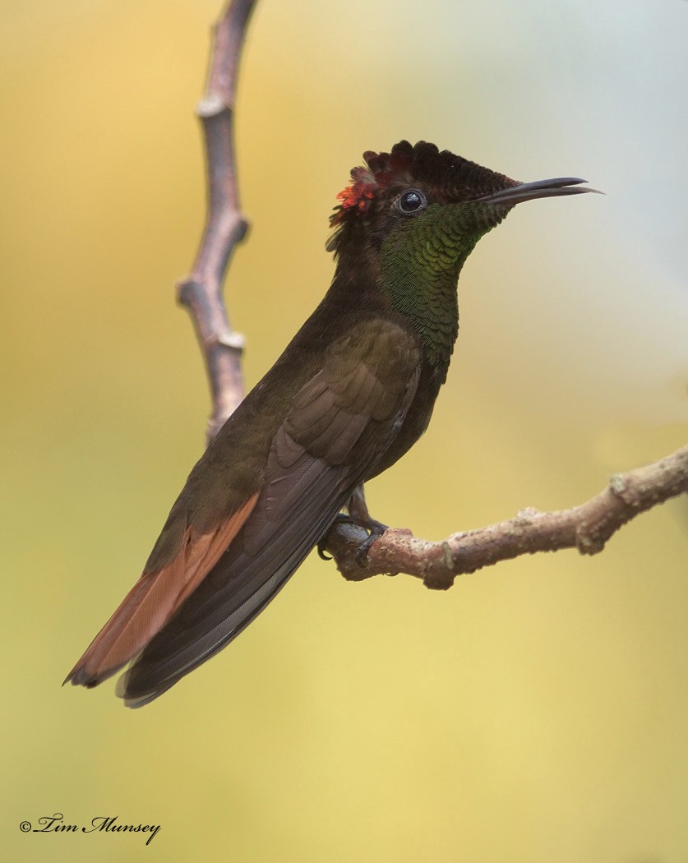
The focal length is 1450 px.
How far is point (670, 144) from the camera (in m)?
0.190
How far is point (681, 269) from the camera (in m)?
0.182
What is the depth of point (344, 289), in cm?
18.1
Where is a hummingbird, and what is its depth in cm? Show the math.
Position in the image: (315, 417)
Opposite edges: (125, 702), (479, 167)
Apparent span = √((479 - 125)² + (702 - 167)²) = 642 px
Real span ≈ 7.6 cm
Depth = focal length × real span / apparent span = 1450 × 7.6 / 642 = 17.2 cm
